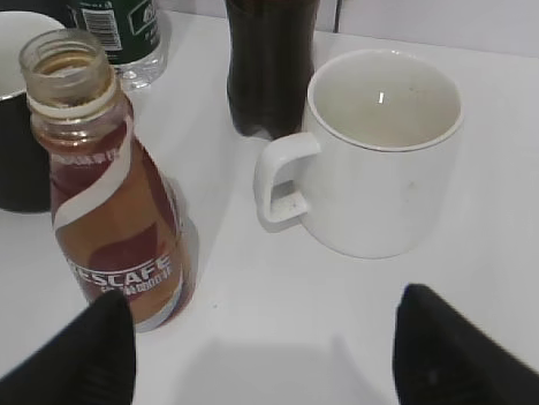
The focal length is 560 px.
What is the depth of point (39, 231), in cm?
32.5
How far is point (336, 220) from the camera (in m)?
0.294
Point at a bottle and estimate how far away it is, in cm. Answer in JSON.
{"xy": [113, 203], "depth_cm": 21.2}
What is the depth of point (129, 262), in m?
0.233
